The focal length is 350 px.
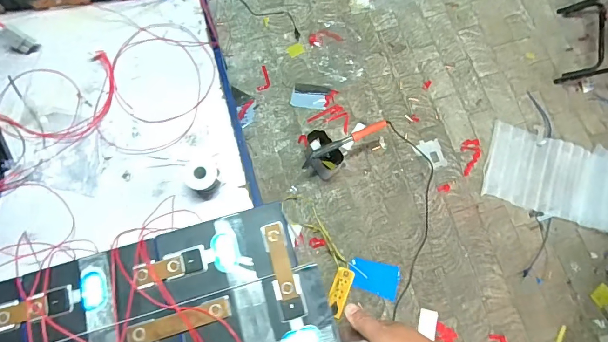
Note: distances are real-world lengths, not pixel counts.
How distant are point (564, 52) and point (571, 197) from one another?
2.180 feet

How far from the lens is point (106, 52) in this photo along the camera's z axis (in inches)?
25.98

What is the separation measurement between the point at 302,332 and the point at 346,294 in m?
0.897

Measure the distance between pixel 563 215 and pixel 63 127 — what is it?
1607 mm

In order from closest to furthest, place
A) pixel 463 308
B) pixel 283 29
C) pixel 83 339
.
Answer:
pixel 83 339, pixel 463 308, pixel 283 29

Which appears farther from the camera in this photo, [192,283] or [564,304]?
[564,304]

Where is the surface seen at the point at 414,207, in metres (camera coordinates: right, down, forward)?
(0.415, 0.136, 1.327)

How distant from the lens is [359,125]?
140.2cm

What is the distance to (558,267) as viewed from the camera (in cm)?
128.7

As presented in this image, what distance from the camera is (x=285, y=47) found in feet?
4.882

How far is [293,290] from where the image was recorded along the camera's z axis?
384mm

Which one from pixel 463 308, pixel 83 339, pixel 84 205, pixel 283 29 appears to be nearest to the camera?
pixel 83 339

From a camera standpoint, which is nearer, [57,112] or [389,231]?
[57,112]

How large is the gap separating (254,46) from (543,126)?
4.047 feet

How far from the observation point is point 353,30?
1.510 meters

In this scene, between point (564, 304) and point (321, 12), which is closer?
point (564, 304)

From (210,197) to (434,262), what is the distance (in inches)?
37.79

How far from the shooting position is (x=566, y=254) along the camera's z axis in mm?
1301

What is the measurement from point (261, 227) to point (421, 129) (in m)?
1.143

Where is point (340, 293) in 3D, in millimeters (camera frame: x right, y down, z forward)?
(128, 427, 1232)

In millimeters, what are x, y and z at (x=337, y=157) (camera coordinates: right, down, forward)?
(124, -50, 1292)

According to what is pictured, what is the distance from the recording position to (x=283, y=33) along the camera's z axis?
1.509 metres

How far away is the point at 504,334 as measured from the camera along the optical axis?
3.993ft
